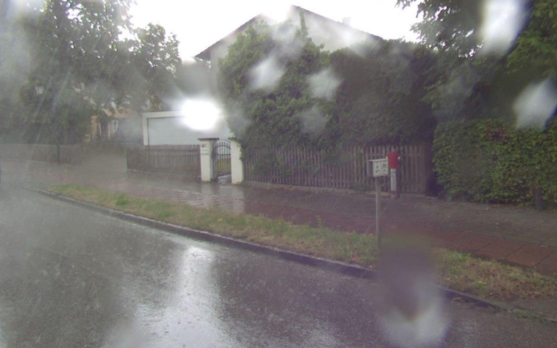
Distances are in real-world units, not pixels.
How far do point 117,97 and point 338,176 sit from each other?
23261 millimetres

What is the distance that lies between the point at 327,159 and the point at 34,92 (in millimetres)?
22172

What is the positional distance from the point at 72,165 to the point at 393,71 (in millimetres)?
19183

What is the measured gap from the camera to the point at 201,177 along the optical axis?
578 inches

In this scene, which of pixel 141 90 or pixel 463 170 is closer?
pixel 463 170

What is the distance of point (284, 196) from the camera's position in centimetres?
1162

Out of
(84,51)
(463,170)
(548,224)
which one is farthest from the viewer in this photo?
(84,51)

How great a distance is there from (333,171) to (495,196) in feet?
12.5

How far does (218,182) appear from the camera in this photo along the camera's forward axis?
1423cm

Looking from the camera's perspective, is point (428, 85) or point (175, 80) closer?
point (428, 85)

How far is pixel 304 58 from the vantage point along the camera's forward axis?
13045 millimetres

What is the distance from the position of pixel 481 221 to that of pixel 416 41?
4974 millimetres

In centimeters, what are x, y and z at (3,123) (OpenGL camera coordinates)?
(-1845, 330, -3155)

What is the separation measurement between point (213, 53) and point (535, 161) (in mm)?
27119

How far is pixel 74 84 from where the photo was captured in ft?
98.2

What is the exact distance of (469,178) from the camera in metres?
8.68

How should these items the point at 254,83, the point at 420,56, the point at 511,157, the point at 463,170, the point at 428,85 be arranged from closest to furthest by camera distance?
the point at 511,157 → the point at 463,170 → the point at 420,56 → the point at 428,85 → the point at 254,83

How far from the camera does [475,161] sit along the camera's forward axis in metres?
8.56

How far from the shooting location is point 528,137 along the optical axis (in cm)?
790

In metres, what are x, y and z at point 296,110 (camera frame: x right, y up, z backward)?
(0.47, 1.58, -11.87)

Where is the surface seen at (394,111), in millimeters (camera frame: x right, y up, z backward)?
(2461, 1275, -9640)

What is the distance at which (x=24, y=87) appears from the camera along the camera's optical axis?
28170 millimetres
